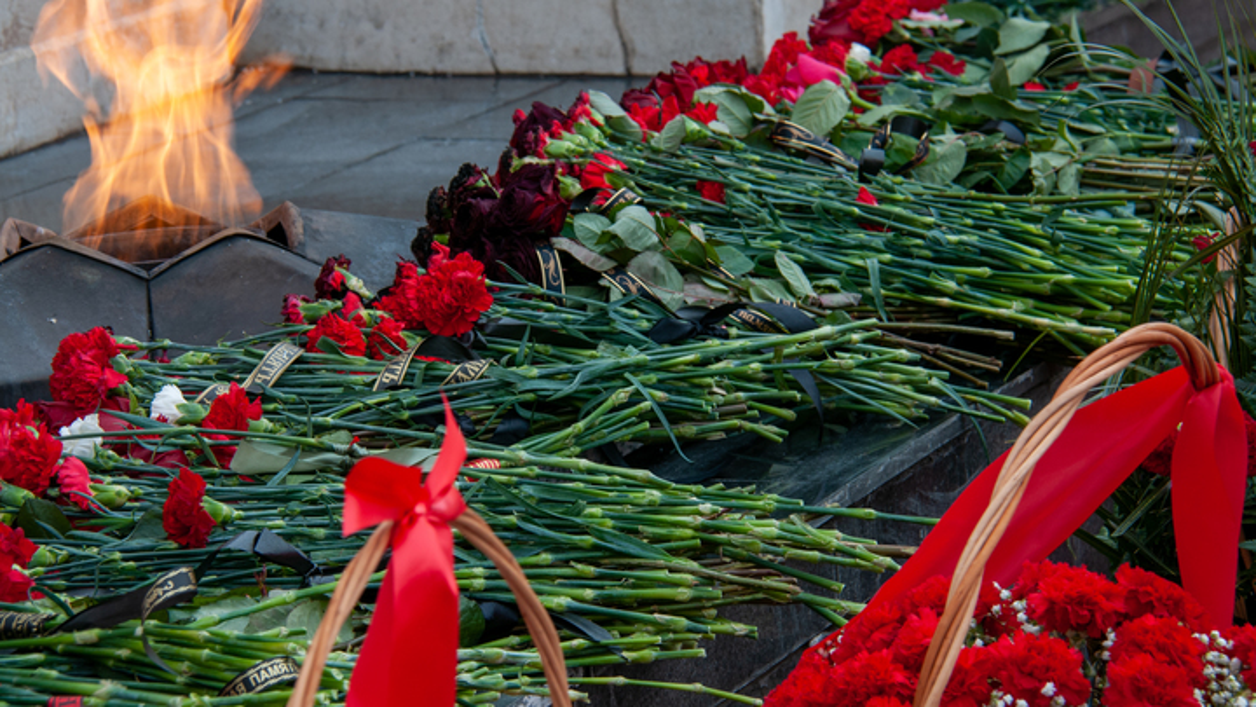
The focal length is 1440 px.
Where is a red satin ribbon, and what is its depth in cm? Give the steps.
Position in the image: (1103, 472)
Opposite edges: (876, 594), (1246, 451)
Span in pixels = √((1246 − 876)² + (594 − 451)²) = 397 px
Physical span ≈ 28.0 cm
Depth = focal length × physical span / span in pixels = 1440 × 28.0 / 397 = 101.6 cm
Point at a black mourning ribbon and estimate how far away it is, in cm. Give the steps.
Position in the image: (182, 587)
Opposite edges: (53, 632), (290, 545)
Span in pixels = √((290 − 53)² + (632 − 545)²) = 252 px
Physical span ≈ 18.8 cm
Depth = focal length × physical span / span in pixels = 1440 × 18.8 / 252 = 107.4 cm
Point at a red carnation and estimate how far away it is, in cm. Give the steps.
Position in the image: (1077, 603)
Opposite edges: (1028, 599), (1124, 606)
Span in pixels = √((1124 − 1028)² + (606 − 599)²) = 96 px
Physical span ≈ 6.5 cm
Depth = focal length × physical span / span in pixels = 1440 × 6.5 / 96 = 97.5 cm
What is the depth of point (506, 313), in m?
1.573
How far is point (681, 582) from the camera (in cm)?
120.2
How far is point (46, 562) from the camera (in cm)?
117.4
